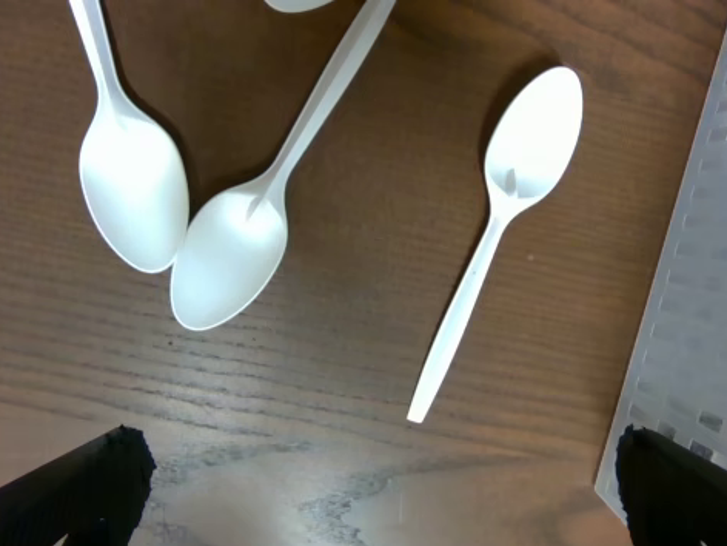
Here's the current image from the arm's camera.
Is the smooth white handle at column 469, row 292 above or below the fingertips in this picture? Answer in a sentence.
In the picture, the smooth white handle at column 469, row 292 is above the fingertips.
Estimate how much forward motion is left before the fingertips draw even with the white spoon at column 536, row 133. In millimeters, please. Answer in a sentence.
The white spoon at column 536, row 133 is 153 mm ahead.
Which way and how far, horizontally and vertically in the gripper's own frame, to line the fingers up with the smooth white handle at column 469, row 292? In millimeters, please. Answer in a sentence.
The alignment correction needed for the smooth white handle at column 469, row 292 in the gripper's frame is 42 mm to the right and 36 mm down.
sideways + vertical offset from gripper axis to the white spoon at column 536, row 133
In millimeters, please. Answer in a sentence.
Translate 70 mm to the right and 33 mm up.
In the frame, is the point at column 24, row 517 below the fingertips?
Yes.
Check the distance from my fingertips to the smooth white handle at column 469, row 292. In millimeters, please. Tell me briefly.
About 145 mm straight-line.
